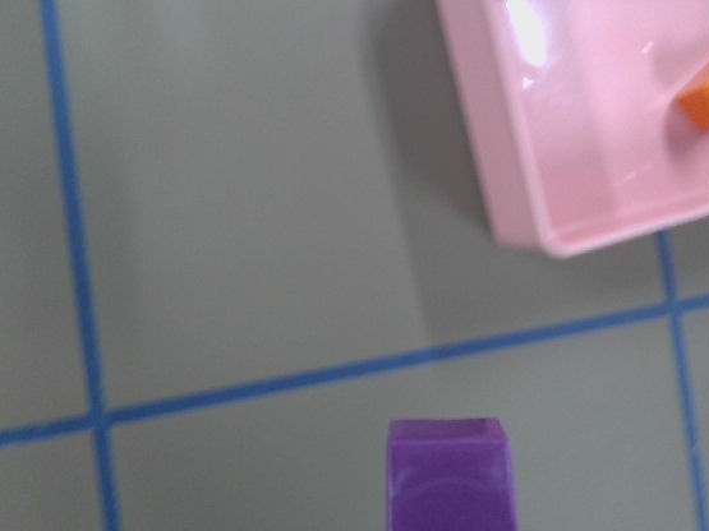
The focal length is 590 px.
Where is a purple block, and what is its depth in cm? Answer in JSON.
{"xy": [450, 493], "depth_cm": 14.1}
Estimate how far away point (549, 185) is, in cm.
42.8
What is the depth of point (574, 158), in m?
0.43
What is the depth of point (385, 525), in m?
0.40
